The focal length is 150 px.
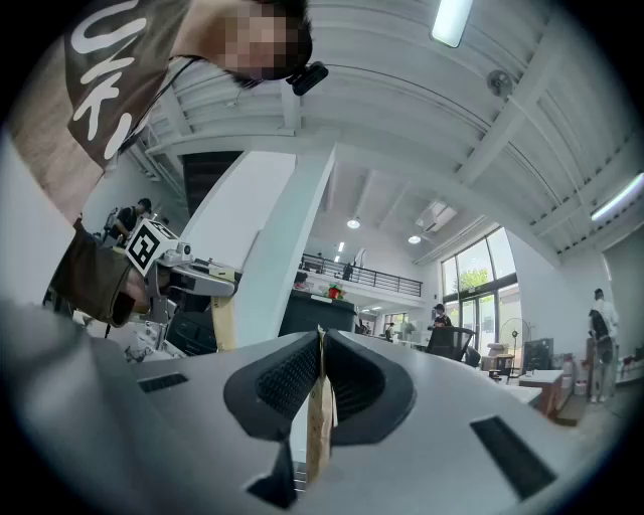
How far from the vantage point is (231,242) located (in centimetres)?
108.5

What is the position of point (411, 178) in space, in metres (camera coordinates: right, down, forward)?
(0.920, -0.804, 1.361)

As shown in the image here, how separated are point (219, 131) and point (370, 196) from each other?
5.757 meters

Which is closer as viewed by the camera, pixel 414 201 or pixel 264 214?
pixel 264 214

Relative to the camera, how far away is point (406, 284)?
6923mm

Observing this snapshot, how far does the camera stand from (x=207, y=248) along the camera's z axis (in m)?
1.031

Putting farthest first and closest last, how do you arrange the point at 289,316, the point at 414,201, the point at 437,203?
1. the point at 414,201
2. the point at 437,203
3. the point at 289,316

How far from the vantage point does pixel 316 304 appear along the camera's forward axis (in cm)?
91.6

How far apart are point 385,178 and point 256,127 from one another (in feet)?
16.556

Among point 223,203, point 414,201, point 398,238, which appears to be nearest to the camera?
point 223,203

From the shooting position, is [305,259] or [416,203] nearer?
[416,203]

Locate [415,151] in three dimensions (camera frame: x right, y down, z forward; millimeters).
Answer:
(987, -1117, 1296)

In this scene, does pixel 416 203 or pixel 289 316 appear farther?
pixel 416 203

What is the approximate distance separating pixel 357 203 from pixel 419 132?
18.144 ft

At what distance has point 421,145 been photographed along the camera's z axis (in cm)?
123.5

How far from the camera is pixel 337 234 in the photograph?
24.827ft

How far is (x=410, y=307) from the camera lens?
683.0 centimetres

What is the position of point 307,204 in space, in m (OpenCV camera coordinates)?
(-0.091, -0.299, 0.867)

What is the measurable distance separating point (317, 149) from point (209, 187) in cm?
200.3

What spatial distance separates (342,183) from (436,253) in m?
5.166

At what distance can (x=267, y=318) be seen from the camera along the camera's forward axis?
0.623 meters

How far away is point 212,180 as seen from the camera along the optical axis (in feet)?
6.278

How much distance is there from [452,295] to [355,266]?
452.6 centimetres
